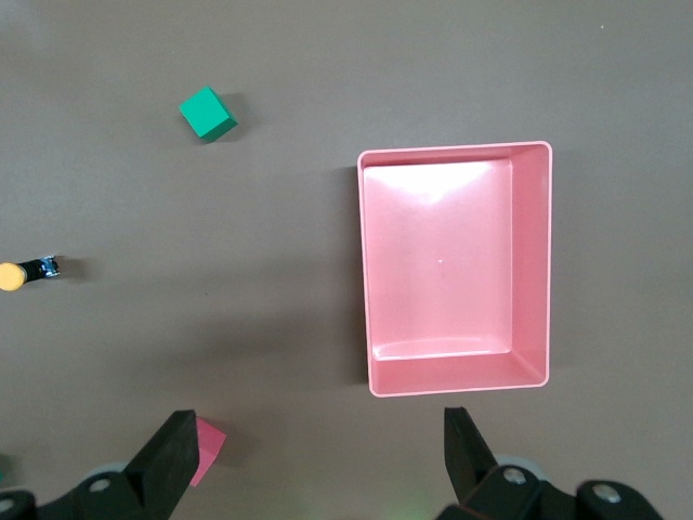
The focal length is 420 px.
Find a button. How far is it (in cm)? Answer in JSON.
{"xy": [21, 273], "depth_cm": 52.6}
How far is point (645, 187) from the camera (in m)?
0.614
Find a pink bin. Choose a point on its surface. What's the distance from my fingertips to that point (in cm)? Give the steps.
Where the fingertips would meet: at (321, 414), depth ~ 16.4 cm
Pink bin: at (530, 260), depth ~ 57.8 cm
Forward = object depth - fingertip depth = 57.8 - 16.4 = 41.4 cm
Right of the fingertips ~ 26.1 cm
Down from the fingertips ~ -6.1 cm
Distance = sqrt(forward**2 + right**2 + down**2) = sqrt(41.4**2 + 26.1**2 + (-6.1)**2) = 49.3 cm
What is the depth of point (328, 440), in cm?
67.6
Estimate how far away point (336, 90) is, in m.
0.589
